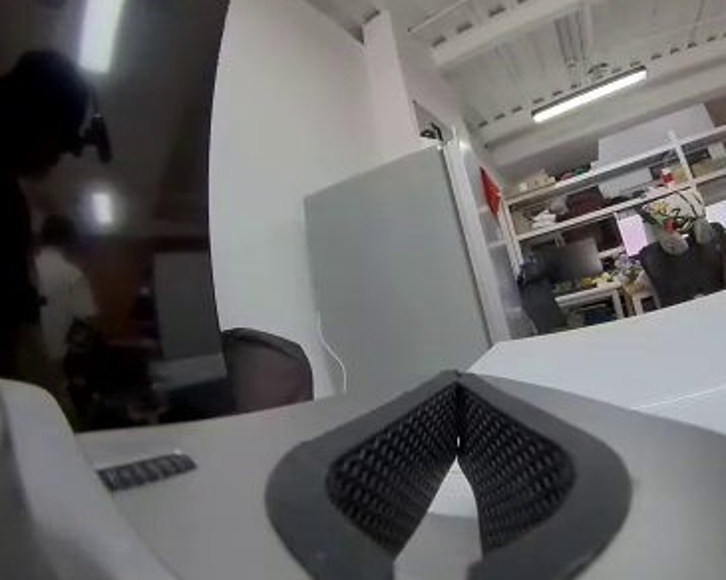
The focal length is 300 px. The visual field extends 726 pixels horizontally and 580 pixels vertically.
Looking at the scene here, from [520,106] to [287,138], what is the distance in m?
3.039

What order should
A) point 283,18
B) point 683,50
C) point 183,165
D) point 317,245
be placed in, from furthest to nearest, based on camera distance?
point 683,50
point 283,18
point 317,245
point 183,165

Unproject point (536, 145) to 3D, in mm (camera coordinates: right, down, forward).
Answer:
(2115, -1774, 3009)

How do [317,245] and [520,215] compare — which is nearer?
[317,245]

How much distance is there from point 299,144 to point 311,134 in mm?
96

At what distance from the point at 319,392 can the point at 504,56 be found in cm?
281.3

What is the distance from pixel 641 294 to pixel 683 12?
108.43 inches

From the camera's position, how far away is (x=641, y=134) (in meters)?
2.413

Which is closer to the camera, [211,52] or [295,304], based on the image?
[211,52]

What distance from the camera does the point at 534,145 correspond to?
9.932 feet

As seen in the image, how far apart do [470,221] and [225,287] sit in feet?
2.249

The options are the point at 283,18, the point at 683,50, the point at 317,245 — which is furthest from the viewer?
the point at 683,50

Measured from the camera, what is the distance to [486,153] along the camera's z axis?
3254 millimetres

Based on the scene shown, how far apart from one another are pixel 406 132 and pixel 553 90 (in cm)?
245.5

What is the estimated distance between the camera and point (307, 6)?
1.220m

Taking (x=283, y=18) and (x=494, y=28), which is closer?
(x=283, y=18)

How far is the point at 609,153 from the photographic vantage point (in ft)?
9.153

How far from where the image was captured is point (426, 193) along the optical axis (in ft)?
2.471

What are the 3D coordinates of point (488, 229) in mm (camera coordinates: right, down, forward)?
(330, -155, 740)

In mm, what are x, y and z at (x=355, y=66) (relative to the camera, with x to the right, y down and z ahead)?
(-123, -1274, 1474)

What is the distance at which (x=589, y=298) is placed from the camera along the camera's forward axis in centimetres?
212.0

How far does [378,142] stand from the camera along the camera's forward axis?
1.531m

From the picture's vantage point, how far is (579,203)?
133.99 inches
